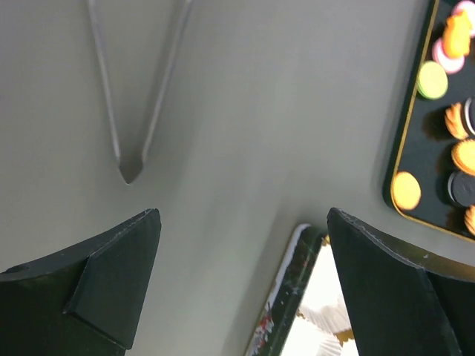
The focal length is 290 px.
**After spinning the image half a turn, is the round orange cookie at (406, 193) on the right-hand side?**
No

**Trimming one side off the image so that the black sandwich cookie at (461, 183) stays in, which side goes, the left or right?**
Left

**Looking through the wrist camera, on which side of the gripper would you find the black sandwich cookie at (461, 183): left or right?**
Right

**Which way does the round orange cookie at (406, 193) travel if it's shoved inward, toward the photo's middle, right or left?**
Left

